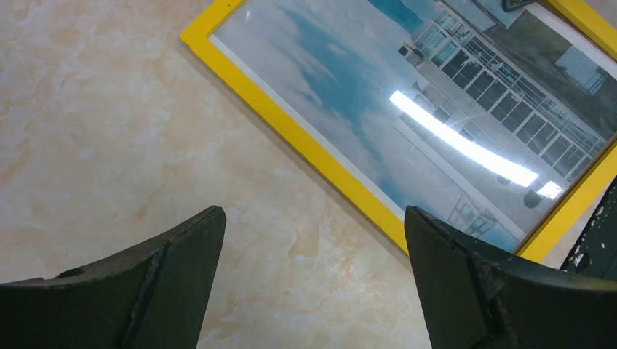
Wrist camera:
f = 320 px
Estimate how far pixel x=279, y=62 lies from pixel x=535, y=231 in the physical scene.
337 millimetres
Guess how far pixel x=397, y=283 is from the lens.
331 millimetres
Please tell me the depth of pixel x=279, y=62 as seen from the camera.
355 millimetres
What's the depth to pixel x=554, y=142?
344 millimetres
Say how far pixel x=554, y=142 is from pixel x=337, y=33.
270 millimetres
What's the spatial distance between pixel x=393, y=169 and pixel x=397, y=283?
123 millimetres
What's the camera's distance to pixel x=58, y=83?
328 millimetres
